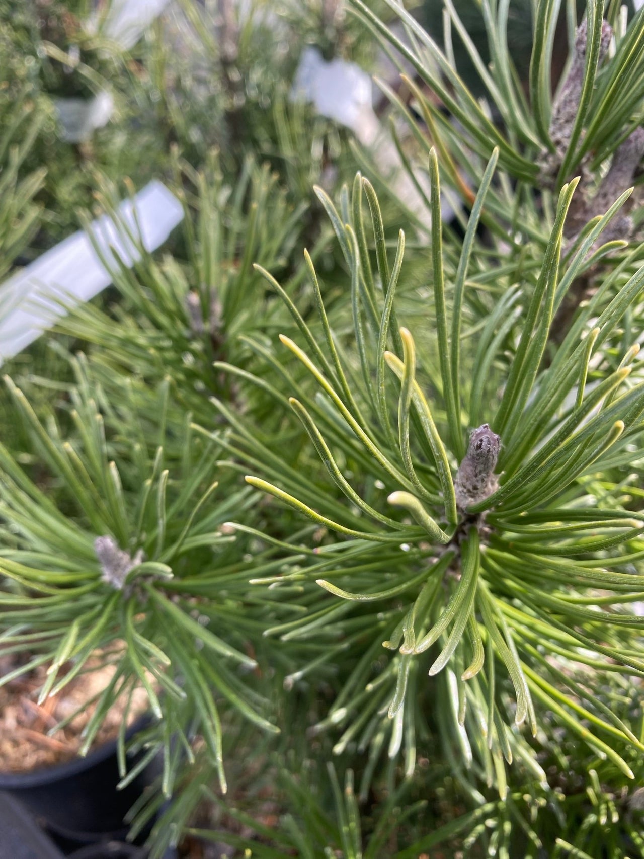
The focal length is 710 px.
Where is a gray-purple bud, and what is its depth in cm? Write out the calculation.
Pixel: (477, 468)
Opposite edges: (464, 511), (488, 424)
Apparent size = √((488 − 464)² + (511 − 424)²) = 90 px
True size ≈ 1.3 cm
Depth = focal length × true size / apparent size = 710 × 1.3 / 90 = 10.3 cm
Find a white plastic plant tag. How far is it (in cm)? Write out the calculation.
Pixel: (361, 120)
Opposite edges: (303, 51), (444, 217)
Apparent size = √((444 − 303)² + (217 − 51)²) = 218 px
True size ≈ 6.9 cm
Depth = focal length × true size / apparent size = 710 × 6.9 / 218 = 22.5 cm
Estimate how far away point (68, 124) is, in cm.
22.2
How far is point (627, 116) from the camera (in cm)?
10.7
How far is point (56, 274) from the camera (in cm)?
18.8
